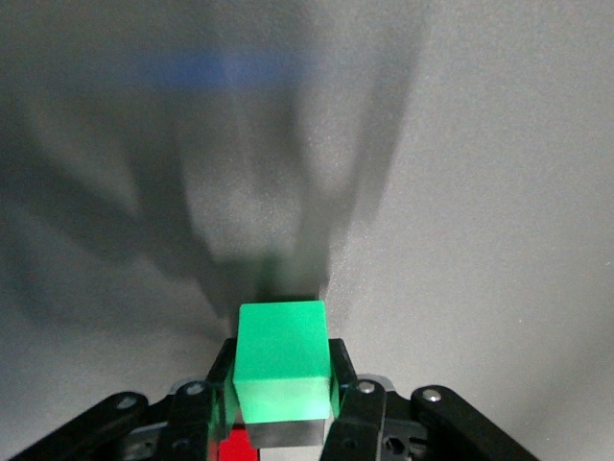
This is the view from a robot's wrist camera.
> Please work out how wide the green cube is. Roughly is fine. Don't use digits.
three centimetres
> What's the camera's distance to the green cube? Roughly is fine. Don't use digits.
thirteen centimetres
